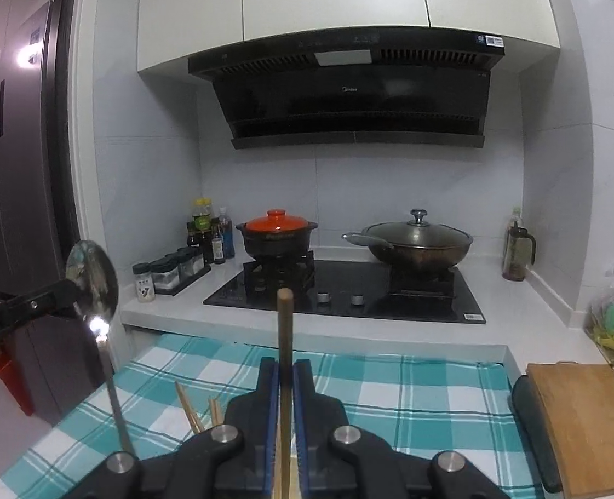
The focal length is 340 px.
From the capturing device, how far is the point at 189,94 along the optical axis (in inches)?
46.50

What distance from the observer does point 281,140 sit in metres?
1.142

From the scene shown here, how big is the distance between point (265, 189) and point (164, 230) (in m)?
0.419

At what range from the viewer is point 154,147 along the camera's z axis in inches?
39.99

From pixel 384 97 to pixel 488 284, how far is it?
26.19 inches

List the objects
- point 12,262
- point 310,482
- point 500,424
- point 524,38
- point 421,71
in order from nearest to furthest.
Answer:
1. point 310,482
2. point 500,424
3. point 524,38
4. point 421,71
5. point 12,262

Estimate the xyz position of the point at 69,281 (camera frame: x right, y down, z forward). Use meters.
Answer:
(-0.164, 0.019, 0.191)

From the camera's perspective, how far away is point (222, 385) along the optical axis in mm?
629

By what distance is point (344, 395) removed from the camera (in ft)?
1.952

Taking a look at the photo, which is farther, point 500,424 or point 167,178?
point 167,178

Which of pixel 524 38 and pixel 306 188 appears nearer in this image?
pixel 524 38

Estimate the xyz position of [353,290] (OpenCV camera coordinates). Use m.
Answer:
(0.133, 0.115, 0.952)

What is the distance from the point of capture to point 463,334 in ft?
2.251

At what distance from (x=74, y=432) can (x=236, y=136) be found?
1.042m

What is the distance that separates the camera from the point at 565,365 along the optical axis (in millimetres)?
483

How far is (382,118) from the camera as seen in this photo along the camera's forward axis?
102.7cm

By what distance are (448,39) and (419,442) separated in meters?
0.893

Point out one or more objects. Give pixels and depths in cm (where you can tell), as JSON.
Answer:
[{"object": "checked table", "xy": [399, 392], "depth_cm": 59.0}, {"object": "single wooden chopstick", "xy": [285, 365]}]
